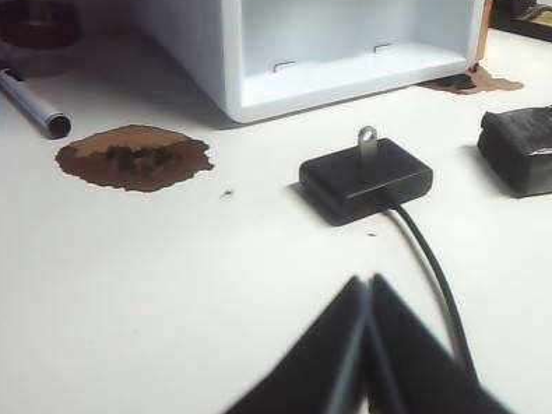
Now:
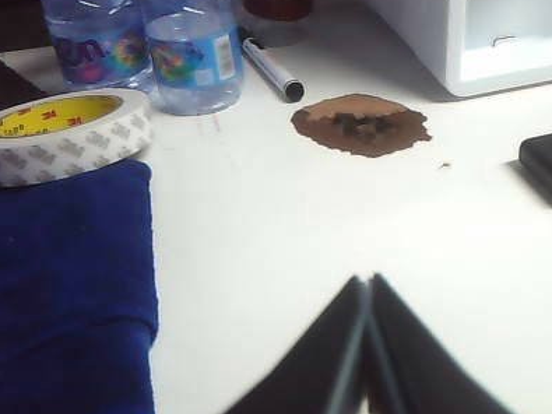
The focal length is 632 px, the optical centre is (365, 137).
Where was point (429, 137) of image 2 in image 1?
[211, 166]
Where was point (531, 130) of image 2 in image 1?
[311, 152]
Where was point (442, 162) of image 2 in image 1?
[224, 191]
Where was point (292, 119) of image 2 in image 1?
[57, 157]
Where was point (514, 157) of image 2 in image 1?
[295, 179]
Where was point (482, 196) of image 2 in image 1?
[264, 221]
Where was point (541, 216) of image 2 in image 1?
[319, 234]
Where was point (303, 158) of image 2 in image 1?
[71, 199]
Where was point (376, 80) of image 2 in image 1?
[154, 110]
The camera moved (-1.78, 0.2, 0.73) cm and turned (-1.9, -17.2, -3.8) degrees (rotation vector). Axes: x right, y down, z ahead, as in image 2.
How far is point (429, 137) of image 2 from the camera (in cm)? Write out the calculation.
Same point in image 1: (211, 166)
Lens distortion: small
With the camera's turn undone = (211, 166) rotated by (1.9, 17.2, 3.8) degrees = (403, 141)
Shift in x = 403 − 429 = -26 px
Pixels from centre = 403 − 365 = 38 px
Depth = (focal length × move right − pixels from centre × move ahead) / shift = (632 × (-1.78) − 38 × 0.73) / (-26) = (-1124.96 − 27.74) / (-26) = -1152.7 / (-26) = 44.3 cm
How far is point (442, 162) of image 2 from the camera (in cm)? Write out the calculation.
Same point in image 1: (224, 191)
Lens distortion: small
With the camera's turn undone = (224, 191) rotated by (1.9, 17.2, 3.8) degrees = (414, 166)
Shift in x = 414 − 442 = -28 px
Pixels from centre = 414 − 365 = 49 px
Depth = (focal length × move right − pixels from centre × move ahead) / shift = (632 × (-1.78) − 49 × 0.73) / (-28) = (-1124.96 − 35.77) / (-28) = -1160.73 / (-28) = 41.5 cm
